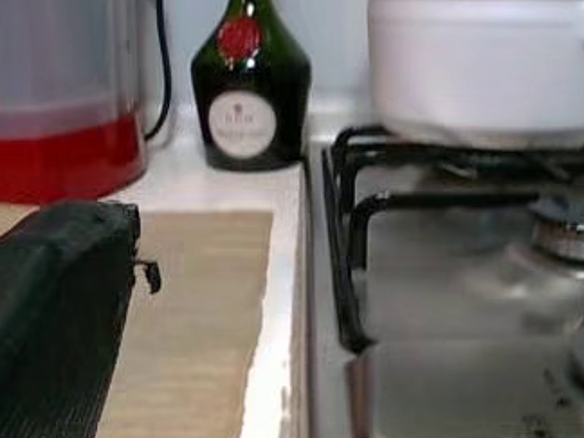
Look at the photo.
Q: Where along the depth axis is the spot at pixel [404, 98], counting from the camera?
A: 47.8 cm
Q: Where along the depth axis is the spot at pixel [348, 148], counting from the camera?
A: 53.6 cm
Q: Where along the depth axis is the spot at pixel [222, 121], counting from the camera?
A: 58.8 cm
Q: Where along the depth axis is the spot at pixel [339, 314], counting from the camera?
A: 31.2 cm
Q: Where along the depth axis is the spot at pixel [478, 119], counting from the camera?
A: 44.7 cm
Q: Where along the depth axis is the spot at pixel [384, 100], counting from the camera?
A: 50.1 cm
